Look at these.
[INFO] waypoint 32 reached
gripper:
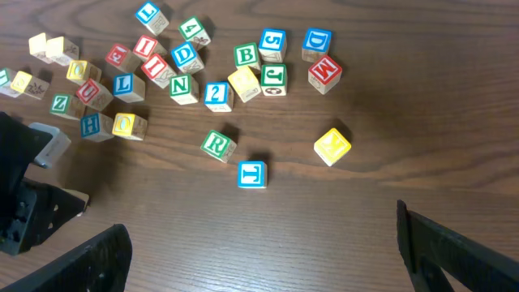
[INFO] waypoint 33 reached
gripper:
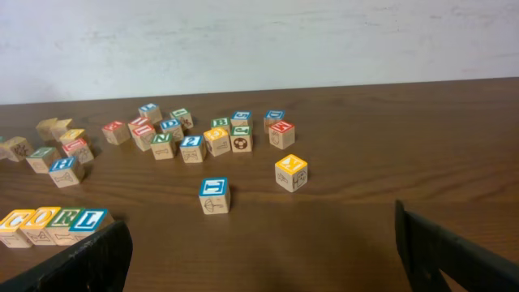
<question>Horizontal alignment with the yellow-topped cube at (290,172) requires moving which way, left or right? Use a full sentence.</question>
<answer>Measured against the claw, the yellow-topped cube at (290,172) lies right.</answer>
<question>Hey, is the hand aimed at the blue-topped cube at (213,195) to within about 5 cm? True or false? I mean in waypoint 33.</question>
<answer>False</answer>
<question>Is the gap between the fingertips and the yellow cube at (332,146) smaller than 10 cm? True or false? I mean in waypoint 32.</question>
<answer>False</answer>
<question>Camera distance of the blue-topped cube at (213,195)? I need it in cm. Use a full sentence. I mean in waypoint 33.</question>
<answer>The camera sees the blue-topped cube at (213,195) at a depth of 29.7 cm.</answer>
